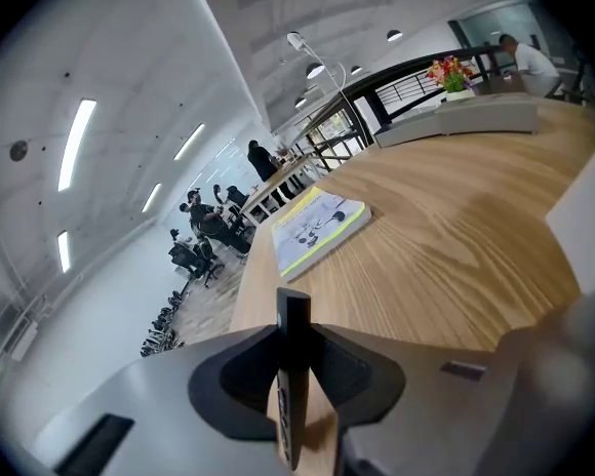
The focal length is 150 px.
### Give me the range from the camera to the point at <286, 232>. No need to be exact.
15 in

### Quick one: the point at <224, 264> or the point at <238, 173>, which is farther out from the camera?
The point at <238, 173>

### How much is the distance from the point at <286, 232> to the point at <281, 175>? No need to be exact.
54 in

### Which lies at a shorter distance from the camera: the point at <281, 175> or the point at <303, 215>?
The point at <303, 215>

